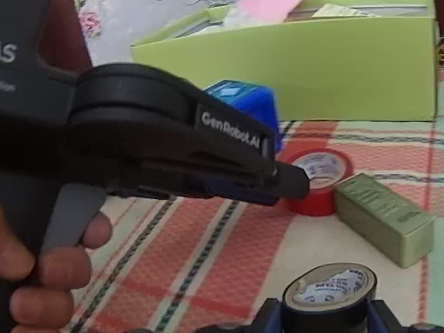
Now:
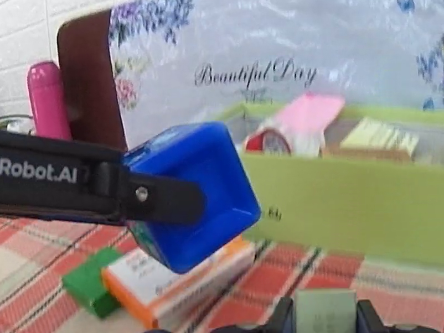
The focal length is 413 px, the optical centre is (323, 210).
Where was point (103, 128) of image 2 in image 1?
[71, 65]
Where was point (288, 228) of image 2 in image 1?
hidden
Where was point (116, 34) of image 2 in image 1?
out of view
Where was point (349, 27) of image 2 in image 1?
out of view
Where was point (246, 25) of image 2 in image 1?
out of view
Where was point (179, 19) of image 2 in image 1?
out of view
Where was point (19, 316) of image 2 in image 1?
out of view
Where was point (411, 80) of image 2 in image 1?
out of view
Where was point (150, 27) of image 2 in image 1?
out of view
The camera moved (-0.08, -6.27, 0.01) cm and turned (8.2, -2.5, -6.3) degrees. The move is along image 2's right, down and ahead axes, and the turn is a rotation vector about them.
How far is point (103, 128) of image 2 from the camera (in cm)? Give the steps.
In image 1: (71, 65)
Lens distortion: too large to triangulate
Depth by eye ≈ 60.8 cm
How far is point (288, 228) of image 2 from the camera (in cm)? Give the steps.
In image 1: hidden, so can't triangulate
Depth by eye ≈ 36.2 cm
